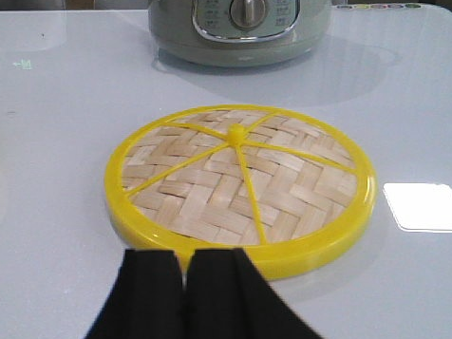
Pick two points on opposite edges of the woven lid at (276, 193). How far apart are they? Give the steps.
Physical size ≈ 20.9 cm
Edges: (106, 168), (371, 208)
Size in the image = sqrt((371 - 106)^2 + (208 - 168)^2) = 268 px
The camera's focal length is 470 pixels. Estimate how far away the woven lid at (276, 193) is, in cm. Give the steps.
Distance = focal length * physical size / size in the image = 470 * 20.9 / 268 = 36.7 cm
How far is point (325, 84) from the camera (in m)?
0.56
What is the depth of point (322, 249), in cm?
31.1
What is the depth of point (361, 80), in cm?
56.7
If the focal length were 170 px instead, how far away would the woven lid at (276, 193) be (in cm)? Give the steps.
Distance = focal length * physical size / size in the image = 170 * 20.9 / 268 = 13.3 cm
